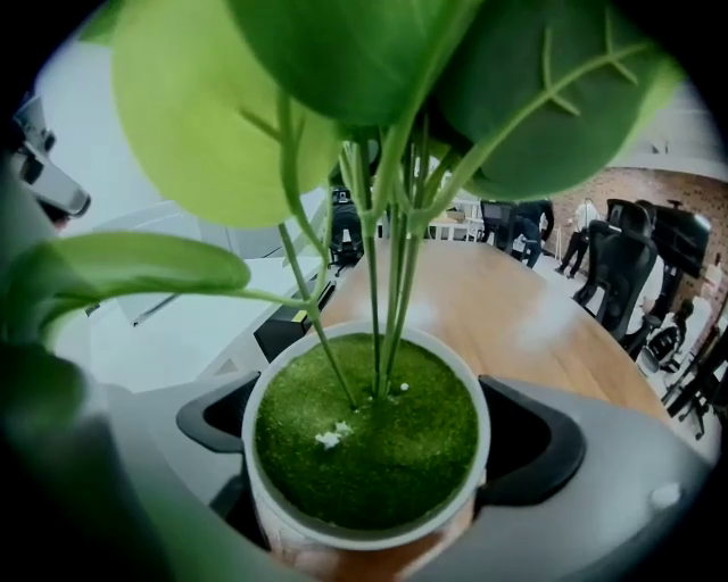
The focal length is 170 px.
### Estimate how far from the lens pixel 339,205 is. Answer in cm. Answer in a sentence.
Pixel 339,205 has a depth from the camera of 212cm.

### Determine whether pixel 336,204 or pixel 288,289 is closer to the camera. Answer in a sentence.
Looking at pixel 336,204 and pixel 288,289, what sits nearer the lens is pixel 288,289.

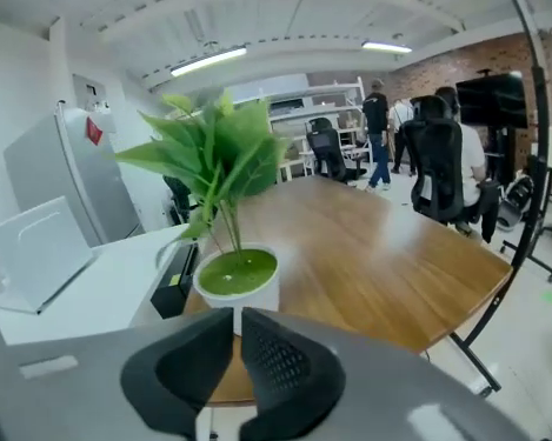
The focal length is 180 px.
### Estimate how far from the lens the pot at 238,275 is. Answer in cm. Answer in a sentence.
The pot at 238,275 has a depth from the camera of 20cm.

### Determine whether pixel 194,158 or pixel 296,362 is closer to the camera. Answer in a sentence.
Looking at pixel 194,158 and pixel 296,362, what sits nearer the lens is pixel 296,362.

